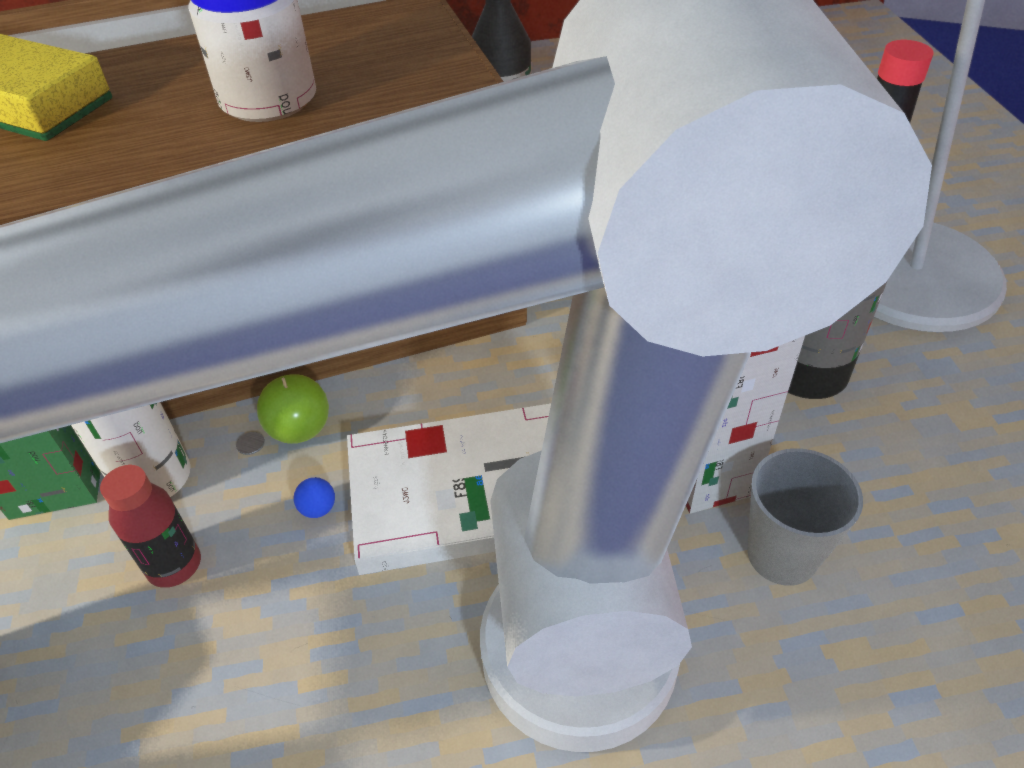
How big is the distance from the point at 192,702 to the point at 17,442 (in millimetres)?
235

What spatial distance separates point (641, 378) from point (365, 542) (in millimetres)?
364

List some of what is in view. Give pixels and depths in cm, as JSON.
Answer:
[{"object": "bottle", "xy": [150, 527], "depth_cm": 59.2}, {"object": "ball", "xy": [314, 497], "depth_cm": 66.1}]

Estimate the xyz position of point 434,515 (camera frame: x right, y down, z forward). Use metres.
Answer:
(-0.060, 0.101, 0.655)

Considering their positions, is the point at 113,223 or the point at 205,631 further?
the point at 205,631

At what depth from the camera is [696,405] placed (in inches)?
13.78

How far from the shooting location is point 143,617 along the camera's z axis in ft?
2.059

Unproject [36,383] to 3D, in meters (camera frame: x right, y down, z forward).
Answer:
(-0.167, 0.000, 0.298)

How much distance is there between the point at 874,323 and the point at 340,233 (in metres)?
0.672

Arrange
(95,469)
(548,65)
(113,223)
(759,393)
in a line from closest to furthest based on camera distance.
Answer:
(113,223)
(759,393)
(95,469)
(548,65)

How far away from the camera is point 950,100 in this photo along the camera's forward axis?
690mm

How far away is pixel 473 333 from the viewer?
2.664 ft

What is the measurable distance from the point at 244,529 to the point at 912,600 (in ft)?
1.672

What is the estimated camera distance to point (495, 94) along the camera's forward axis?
28.5cm

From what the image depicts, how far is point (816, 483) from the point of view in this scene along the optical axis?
62.0 cm

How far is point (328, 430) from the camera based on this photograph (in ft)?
2.443

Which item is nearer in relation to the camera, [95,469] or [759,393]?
[759,393]

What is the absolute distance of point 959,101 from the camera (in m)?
0.689
